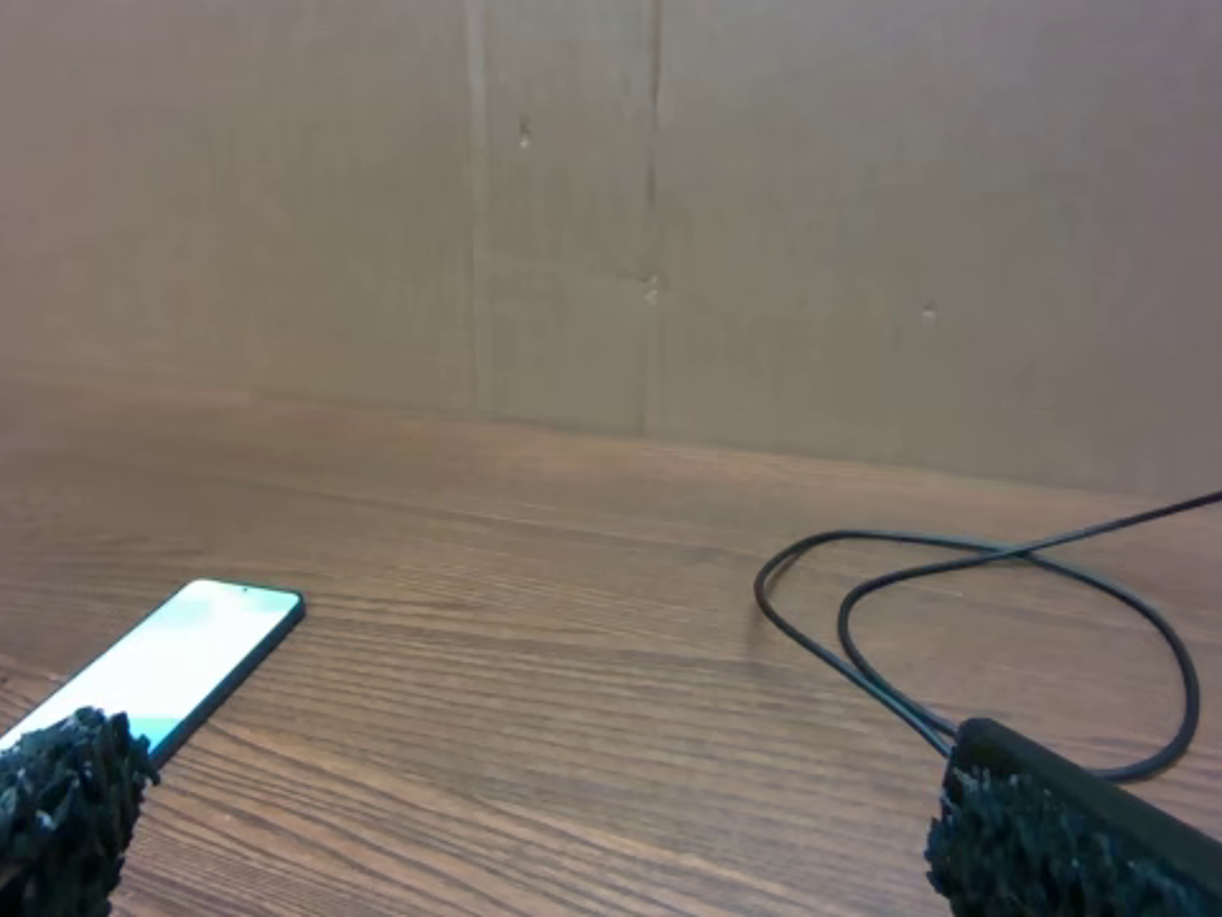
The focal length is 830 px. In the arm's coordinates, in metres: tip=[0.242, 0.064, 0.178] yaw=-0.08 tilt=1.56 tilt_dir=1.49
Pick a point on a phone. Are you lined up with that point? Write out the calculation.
Phone: at (166, 673)
Spot straight below the gripper: below the picture
Gap right in the picture ≈ -0.188 m
Gap up in the picture ≈ 0.242 m
Picture right, in the arm's axes = (cos(yaw), sin(yaw)) = (cos(-0.08), sin(-0.08)) = (0.997, -0.080)
Picture up, in the arm's axes = (-sin(yaw), cos(yaw)) = (0.080, 0.997)
Move = gap right * picture right + gap up * picture up = -0.188 * (0.997, -0.080) + 0.242 * (0.080, 0.997) = (-0.168, 0.256) m
Target = tip + move = (0.242, 0.064) + (-0.168, 0.256) = (0.074, 0.320) m
Length of the move = sqrt((-0.168)^2 + 0.256^2) = 0.306 m
Lined up (within 0.02 m)? 0.306 >= 0.02, so no
